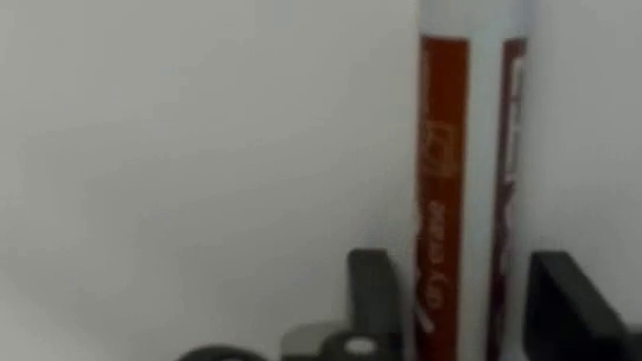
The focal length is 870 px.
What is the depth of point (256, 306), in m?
0.177
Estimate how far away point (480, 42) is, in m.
0.144
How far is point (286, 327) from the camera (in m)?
0.177
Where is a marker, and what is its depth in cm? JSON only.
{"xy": [477, 137], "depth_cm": 14.9}
